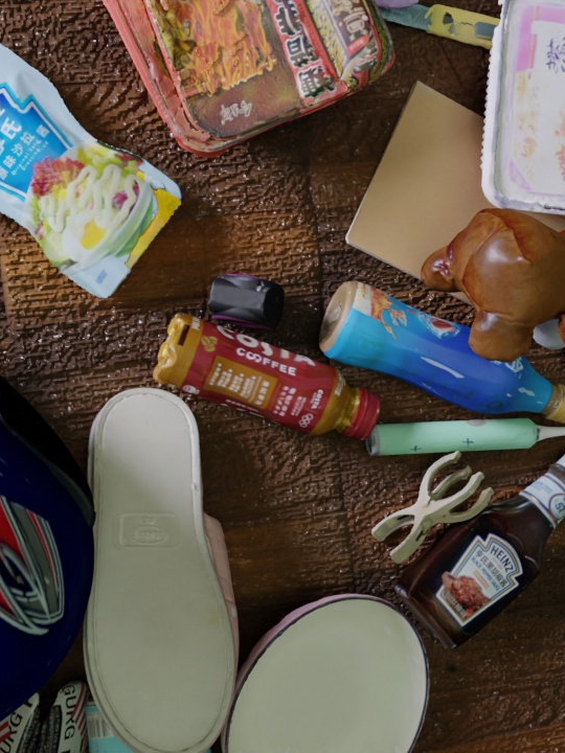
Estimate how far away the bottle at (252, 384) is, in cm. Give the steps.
Edge pixels: (161, 344), (378, 416)
True size ≈ 17.8 cm
Size in pixels = √((378 − 161)² + (416 − 344)²) = 229 px
Focal length ≈ 960 px
Depth = focal length × true size / size in pixels = 960 × 17.8 / 229 = 74.6 cm
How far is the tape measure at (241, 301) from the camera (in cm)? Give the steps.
Edge pixels: (207, 301), (284, 301)
True size ≈ 5.9 cm
Size in pixels = 284 − 207 = 77 px
Depth = focal length × true size / size in pixels = 960 × 5.9 / 77 = 73.6 cm
